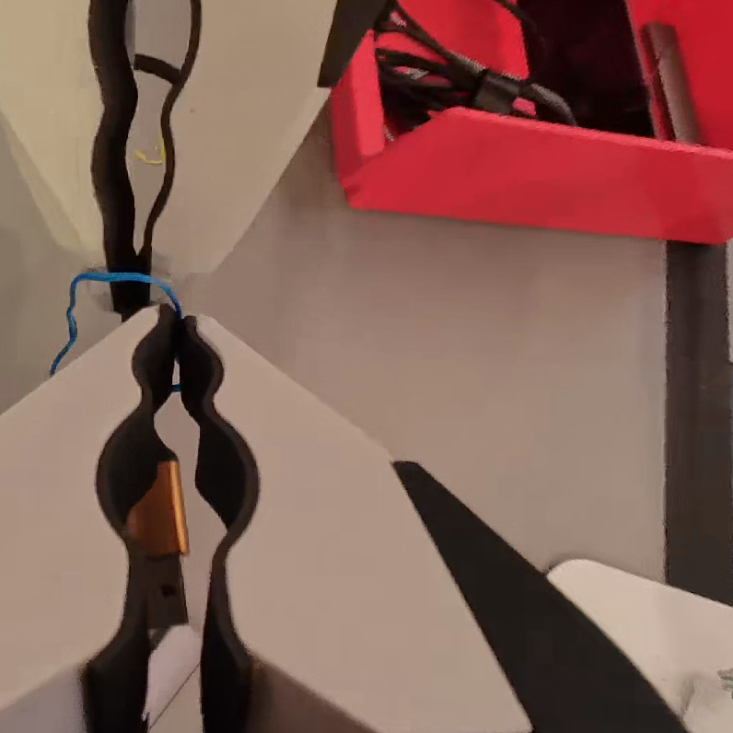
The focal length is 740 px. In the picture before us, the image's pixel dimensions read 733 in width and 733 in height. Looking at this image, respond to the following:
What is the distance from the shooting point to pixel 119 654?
66mm

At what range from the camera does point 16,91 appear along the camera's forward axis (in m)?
0.12

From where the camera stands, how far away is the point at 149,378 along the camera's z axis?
0.379ft

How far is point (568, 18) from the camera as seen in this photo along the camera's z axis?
0.49m

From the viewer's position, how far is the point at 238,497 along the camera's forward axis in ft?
0.32

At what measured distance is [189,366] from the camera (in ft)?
0.40

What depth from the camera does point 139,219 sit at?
0.36 metres

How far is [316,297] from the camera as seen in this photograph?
405 millimetres

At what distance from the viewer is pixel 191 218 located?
0.438 feet
